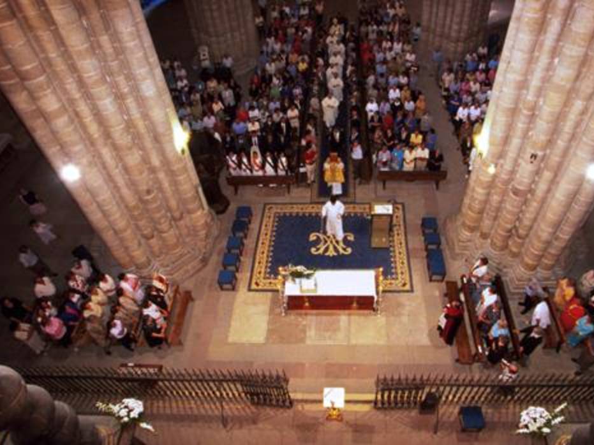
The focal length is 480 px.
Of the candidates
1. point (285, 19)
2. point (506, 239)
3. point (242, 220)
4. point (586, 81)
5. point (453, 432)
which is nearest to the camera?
point (586, 81)

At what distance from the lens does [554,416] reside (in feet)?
28.3

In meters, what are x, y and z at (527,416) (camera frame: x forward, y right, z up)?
(8.15, 4.02, -3.39)

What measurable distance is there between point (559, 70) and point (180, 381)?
9.25 metres

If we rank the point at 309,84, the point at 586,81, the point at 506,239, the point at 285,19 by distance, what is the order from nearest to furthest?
the point at 586,81 → the point at 506,239 → the point at 309,84 → the point at 285,19

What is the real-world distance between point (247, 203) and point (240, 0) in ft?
32.9

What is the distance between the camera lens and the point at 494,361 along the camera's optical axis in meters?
10.1

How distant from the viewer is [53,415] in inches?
266

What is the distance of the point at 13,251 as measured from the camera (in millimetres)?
14405

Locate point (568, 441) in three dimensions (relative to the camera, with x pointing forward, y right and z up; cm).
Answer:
(813, 474, -384)

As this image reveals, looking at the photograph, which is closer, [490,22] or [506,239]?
[506,239]

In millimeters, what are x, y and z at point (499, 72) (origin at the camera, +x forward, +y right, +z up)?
(9572, 4135, 3070)

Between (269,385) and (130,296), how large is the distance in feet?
13.4

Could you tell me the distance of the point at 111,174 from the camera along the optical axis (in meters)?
10.3

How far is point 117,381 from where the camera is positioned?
33.3 feet

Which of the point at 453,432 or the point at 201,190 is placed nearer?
the point at 453,432

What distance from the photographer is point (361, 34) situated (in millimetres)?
21076

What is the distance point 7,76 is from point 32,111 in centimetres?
68

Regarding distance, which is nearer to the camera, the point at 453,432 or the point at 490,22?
the point at 453,432

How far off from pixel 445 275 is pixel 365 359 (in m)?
3.19

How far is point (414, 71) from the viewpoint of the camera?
18089 mm

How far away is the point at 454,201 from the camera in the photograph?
1455 centimetres

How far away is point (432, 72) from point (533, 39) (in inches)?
489
